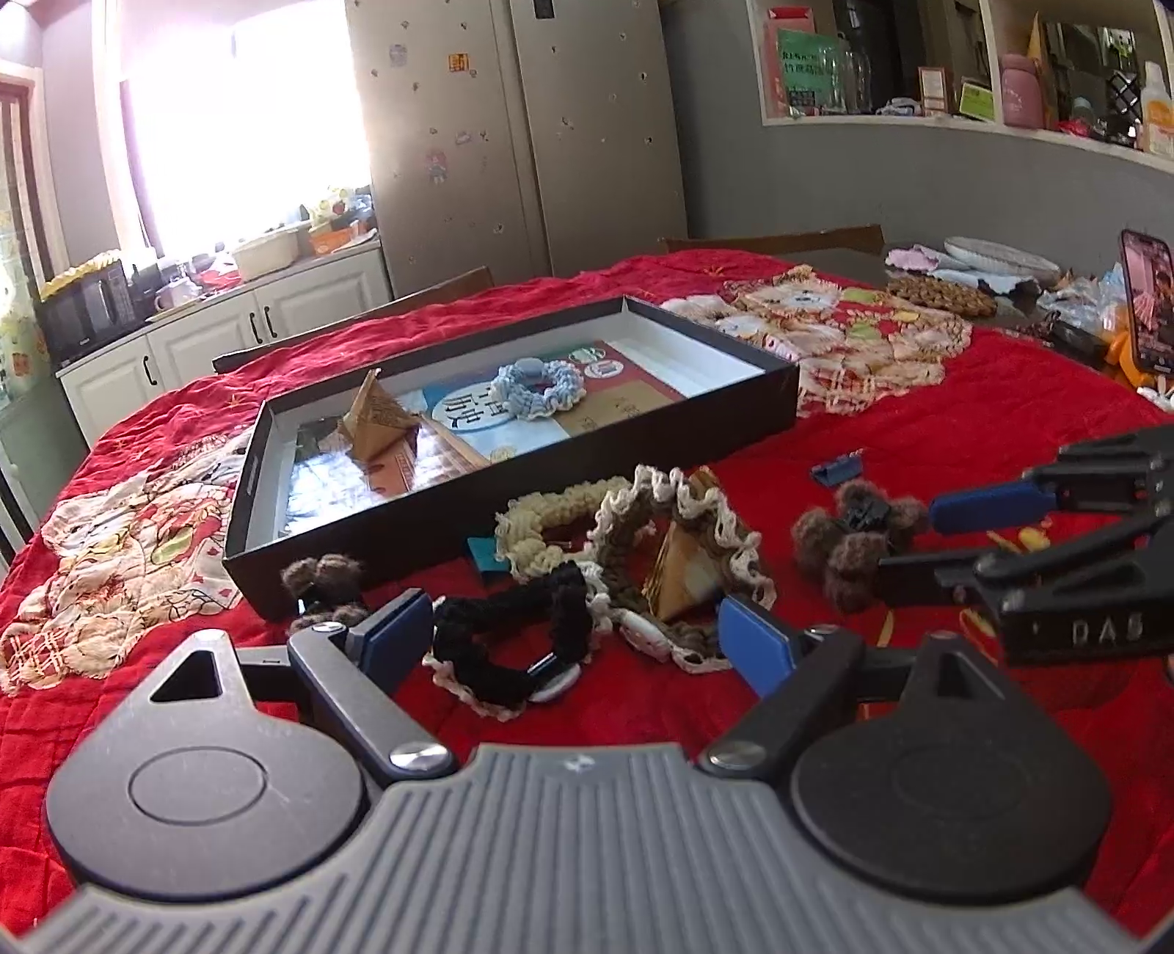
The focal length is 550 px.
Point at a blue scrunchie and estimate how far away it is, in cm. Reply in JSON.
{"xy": [515, 379], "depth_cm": 38.1}
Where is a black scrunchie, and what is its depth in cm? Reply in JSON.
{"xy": [560, 591], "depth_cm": 18.8}
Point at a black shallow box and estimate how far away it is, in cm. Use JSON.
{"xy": [413, 531], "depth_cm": 23.8}
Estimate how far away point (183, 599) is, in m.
0.241
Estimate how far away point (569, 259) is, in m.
1.512
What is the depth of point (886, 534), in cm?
19.3
